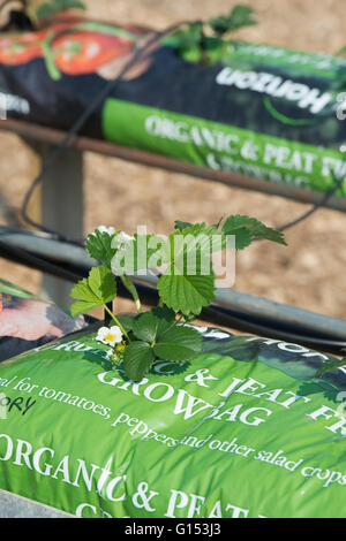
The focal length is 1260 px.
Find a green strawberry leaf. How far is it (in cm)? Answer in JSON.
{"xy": [252, 230], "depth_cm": 120.2}
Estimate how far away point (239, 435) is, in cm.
113.7
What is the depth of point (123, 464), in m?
1.136
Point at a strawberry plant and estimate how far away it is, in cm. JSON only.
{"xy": [173, 287], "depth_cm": 118.7}
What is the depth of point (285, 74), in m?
1.779
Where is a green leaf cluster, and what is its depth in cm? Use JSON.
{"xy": [209, 36], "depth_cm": 187.9}
